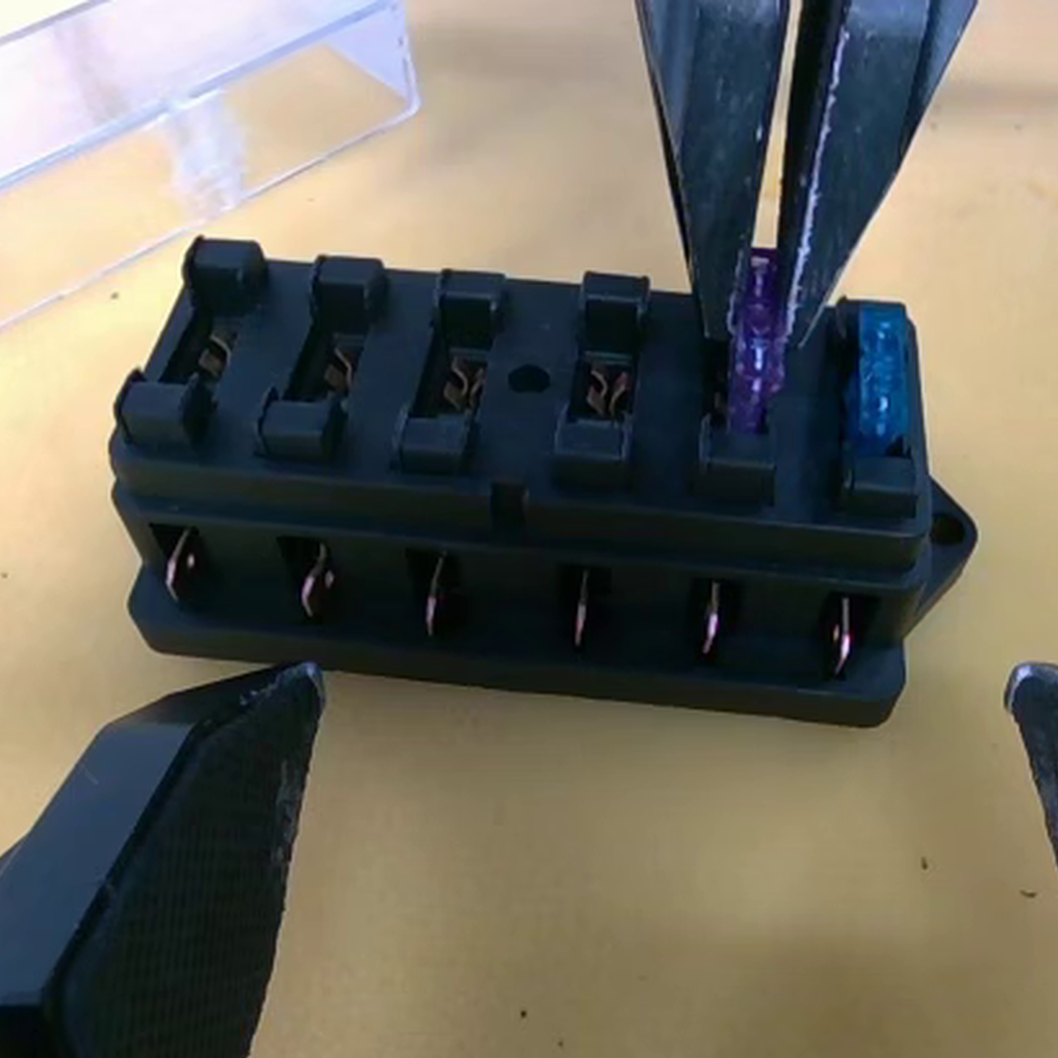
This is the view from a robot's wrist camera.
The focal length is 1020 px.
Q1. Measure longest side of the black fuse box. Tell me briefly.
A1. 10.7 centimeters or so.

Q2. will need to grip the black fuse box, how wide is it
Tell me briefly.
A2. 5.0 centimeters wide.

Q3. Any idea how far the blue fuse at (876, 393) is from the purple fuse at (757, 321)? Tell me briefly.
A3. Somewhere around 1.5 centimeters.

